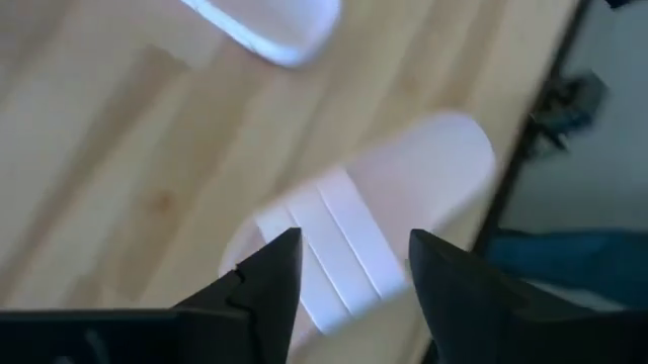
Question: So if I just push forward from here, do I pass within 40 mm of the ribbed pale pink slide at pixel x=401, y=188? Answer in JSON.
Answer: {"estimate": false}

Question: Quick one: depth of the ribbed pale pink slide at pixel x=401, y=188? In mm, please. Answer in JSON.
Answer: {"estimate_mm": 274}

